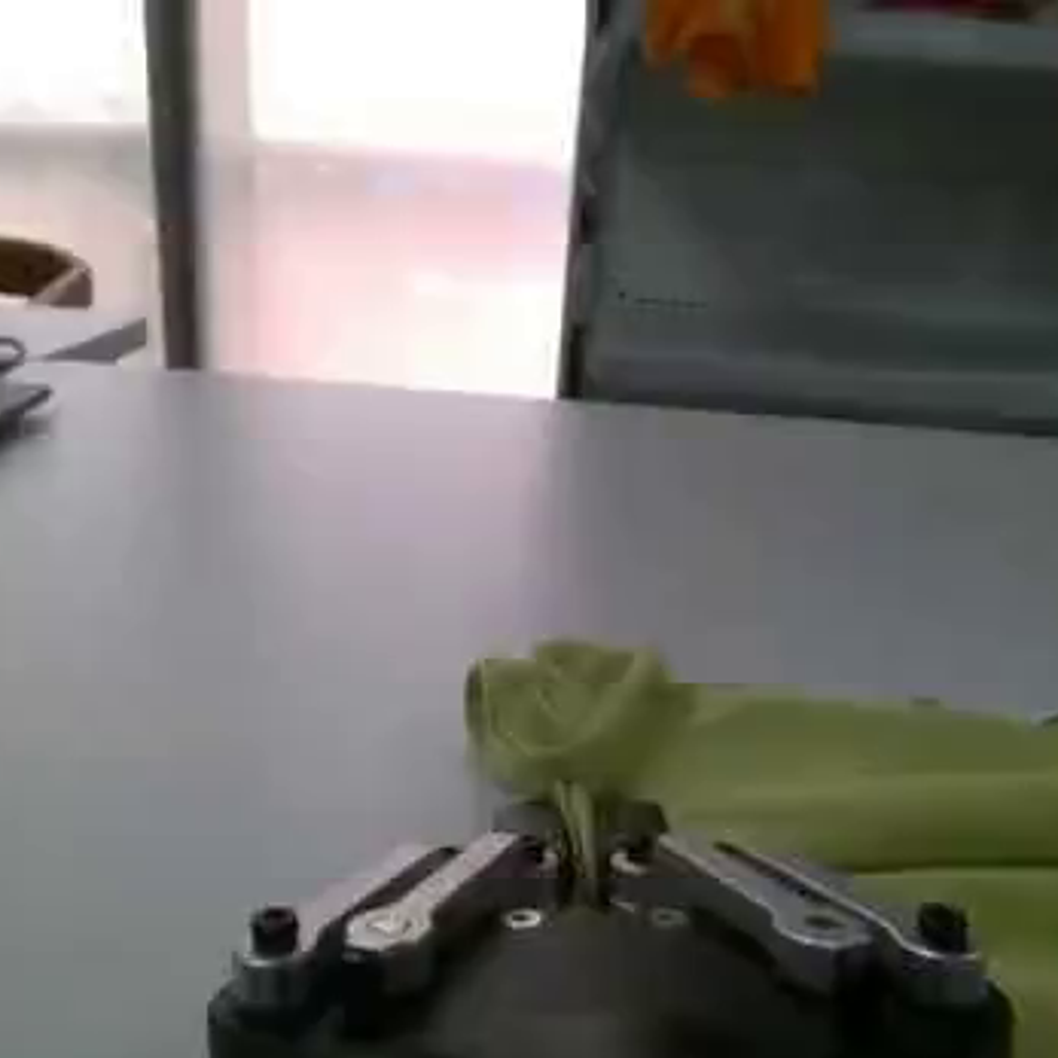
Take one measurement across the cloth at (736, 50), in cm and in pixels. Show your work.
Physical size ≈ 17.7 cm
Endpoints: (644, 50), (821, 50)
Size in pixels = 821 - 644 = 177 px
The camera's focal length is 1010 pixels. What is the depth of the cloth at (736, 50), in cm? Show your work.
Distance = focal length * physical size / size in pixels = 1010 * 17.7 / 177 = 101.0 cm
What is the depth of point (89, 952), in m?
0.184
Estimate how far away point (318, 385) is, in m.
0.624
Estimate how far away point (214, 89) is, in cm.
162.6
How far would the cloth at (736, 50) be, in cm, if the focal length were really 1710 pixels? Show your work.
Distance = focal length * physical size / size in pixels = 1710 * 17.7 / 177 = 171.0 cm
